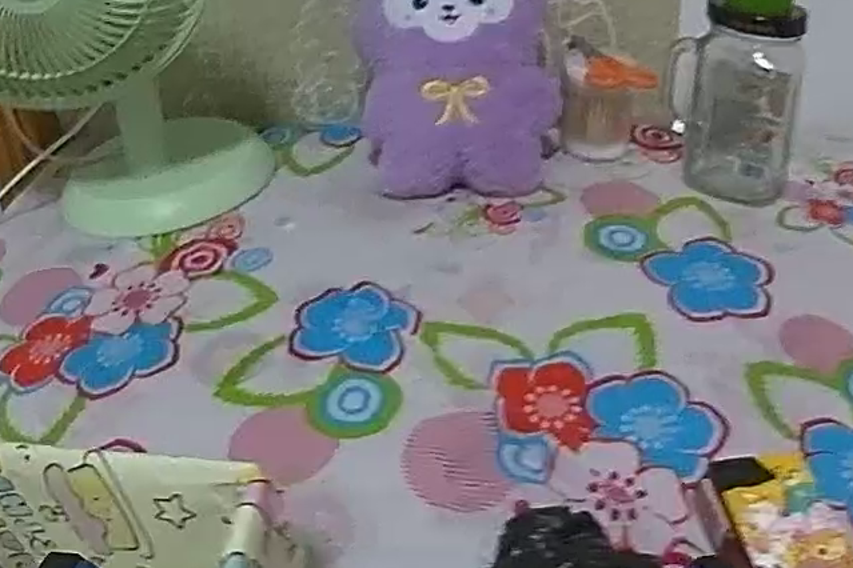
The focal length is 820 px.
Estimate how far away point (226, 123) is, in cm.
66.1
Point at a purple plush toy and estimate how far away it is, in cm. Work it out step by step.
Position in the image: (462, 96)
Edges: (364, 62), (542, 46)
Size in pixels = sqrt((542 - 364)**2 + (62 - 46)**2) = 179 px
Physical size ~ 12.7 cm
Distance from the camera = focal length * physical size / size in pixels = 820 * 12.7 / 179 = 58.2 cm
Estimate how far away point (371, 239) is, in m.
0.538
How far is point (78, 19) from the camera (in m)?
0.434
